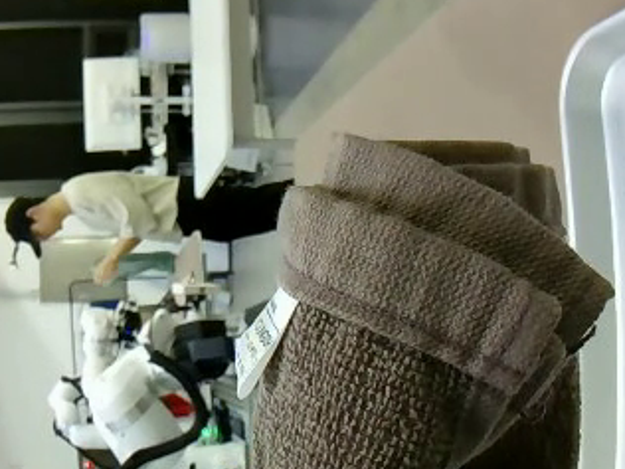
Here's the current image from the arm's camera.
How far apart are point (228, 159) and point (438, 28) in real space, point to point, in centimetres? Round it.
About 134 cm.
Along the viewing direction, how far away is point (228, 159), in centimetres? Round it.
The depth is 198 cm.
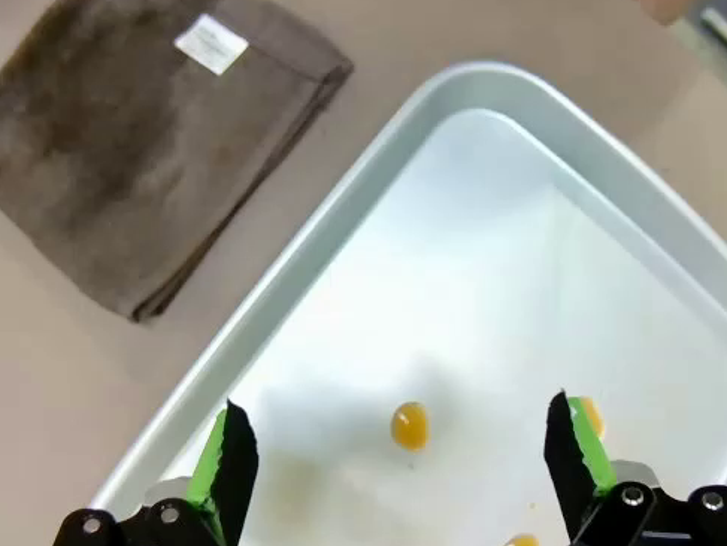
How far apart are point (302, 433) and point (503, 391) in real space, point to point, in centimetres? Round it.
About 10 cm.
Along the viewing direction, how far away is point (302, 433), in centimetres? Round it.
The depth is 24 cm.
